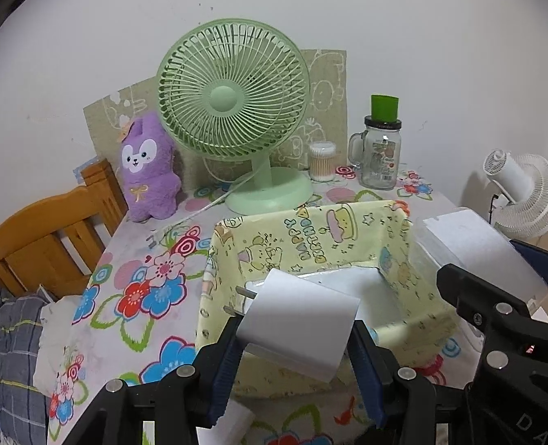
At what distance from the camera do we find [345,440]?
0.145 meters

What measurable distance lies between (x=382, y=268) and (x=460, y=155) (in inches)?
23.62

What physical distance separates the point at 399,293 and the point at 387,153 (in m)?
0.297

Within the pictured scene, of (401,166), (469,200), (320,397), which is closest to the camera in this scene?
(320,397)

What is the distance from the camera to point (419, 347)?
0.150 m

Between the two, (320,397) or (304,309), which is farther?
(320,397)

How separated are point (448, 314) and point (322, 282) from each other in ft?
0.546

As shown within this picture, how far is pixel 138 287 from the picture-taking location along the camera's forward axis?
33.5 cm

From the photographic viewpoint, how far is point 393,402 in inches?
2.13

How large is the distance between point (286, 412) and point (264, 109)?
0.339 metres

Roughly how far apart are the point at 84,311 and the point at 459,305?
462mm

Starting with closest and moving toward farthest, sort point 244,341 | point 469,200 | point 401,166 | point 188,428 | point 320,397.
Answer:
point 188,428, point 244,341, point 320,397, point 401,166, point 469,200

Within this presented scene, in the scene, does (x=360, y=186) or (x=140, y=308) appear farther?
(x=360, y=186)

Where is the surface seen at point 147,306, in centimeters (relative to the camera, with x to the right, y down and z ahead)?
(-17.7, 10.8, 30.2)

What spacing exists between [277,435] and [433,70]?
30.01 inches

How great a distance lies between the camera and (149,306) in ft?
0.987

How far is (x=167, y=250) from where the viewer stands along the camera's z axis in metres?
0.398

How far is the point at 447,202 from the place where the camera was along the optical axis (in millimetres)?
419

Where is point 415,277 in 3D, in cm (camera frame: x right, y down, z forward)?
(13.3, 4.9, 20.4)

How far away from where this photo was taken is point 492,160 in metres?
0.487

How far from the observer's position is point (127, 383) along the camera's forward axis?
8.13 inches

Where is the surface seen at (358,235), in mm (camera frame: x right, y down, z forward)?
(94, 13, 271)
